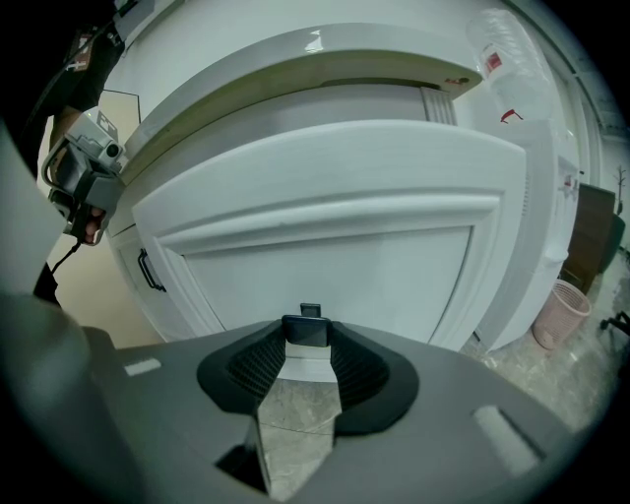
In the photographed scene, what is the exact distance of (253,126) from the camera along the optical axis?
15.4 cm
